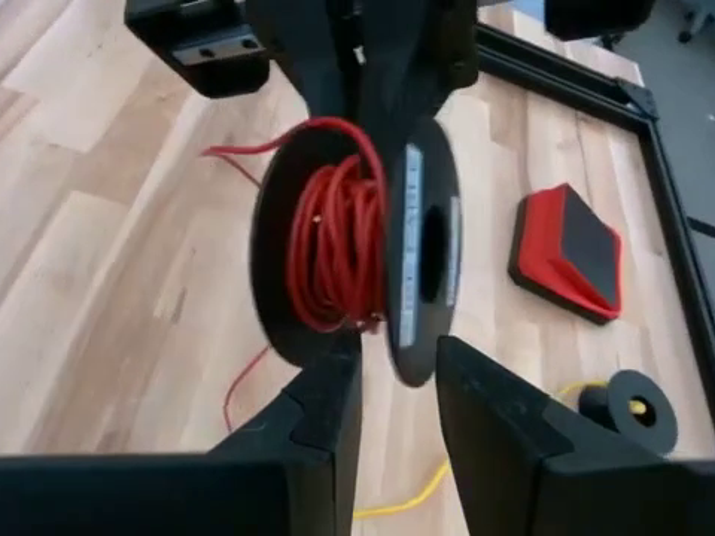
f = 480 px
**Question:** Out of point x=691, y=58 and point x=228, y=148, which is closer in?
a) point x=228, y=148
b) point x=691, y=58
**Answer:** a

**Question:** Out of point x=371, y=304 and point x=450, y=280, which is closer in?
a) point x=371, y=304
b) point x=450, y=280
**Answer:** a

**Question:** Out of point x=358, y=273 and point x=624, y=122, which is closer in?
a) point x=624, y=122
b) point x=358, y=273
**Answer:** b

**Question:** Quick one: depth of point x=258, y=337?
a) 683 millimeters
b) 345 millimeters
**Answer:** b

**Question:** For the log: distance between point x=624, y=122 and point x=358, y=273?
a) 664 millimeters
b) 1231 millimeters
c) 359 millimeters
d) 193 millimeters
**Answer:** a

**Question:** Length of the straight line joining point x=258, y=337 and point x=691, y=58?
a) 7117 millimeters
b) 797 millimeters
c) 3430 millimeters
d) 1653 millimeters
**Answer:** c

